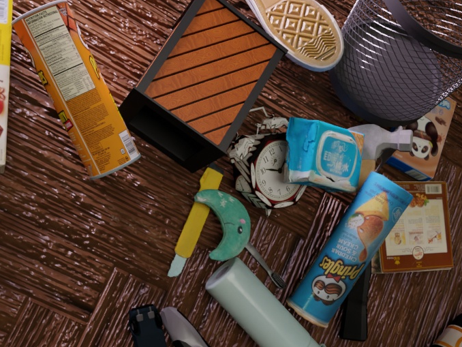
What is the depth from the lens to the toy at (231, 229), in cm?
88.9
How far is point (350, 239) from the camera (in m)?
0.86
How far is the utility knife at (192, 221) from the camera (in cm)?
89.7
